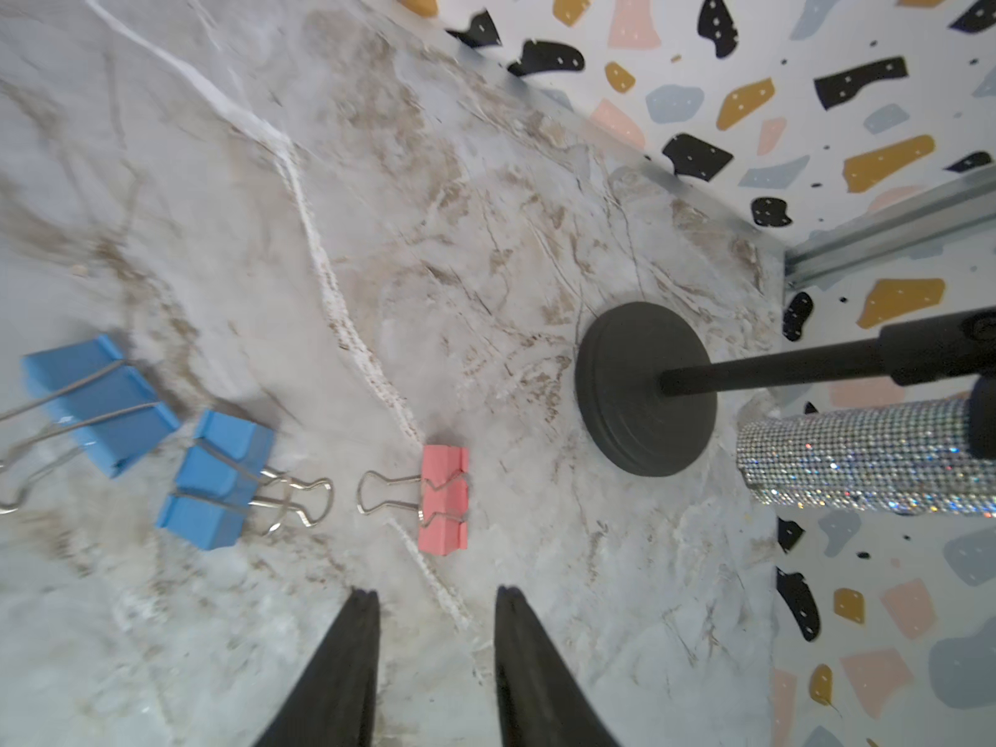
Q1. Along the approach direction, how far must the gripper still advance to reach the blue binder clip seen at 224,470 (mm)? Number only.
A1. 78

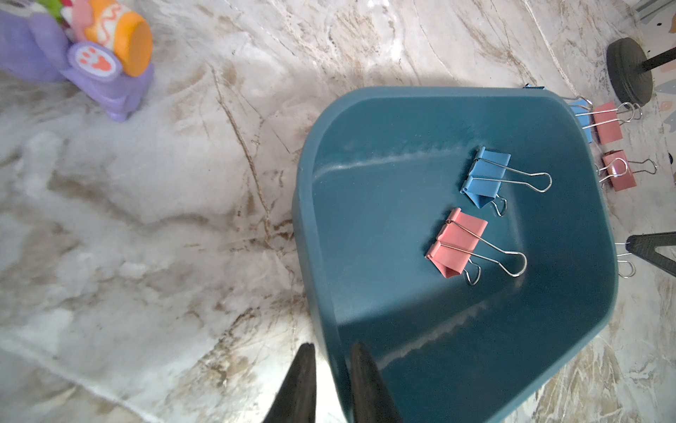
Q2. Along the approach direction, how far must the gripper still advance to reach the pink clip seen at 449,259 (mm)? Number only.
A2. 90

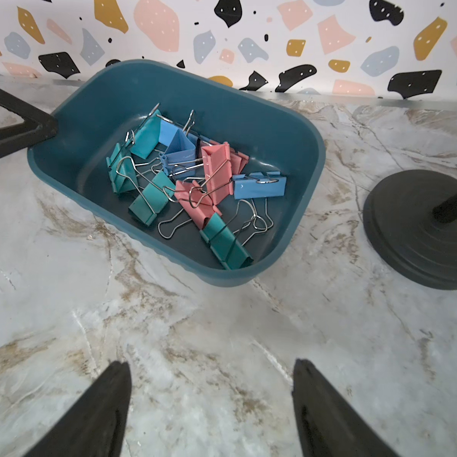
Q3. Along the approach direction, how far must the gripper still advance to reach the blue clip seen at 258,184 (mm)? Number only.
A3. 181

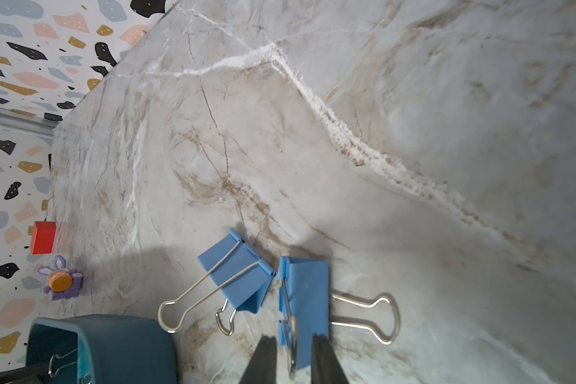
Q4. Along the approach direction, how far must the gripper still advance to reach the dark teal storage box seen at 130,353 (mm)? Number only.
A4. 62

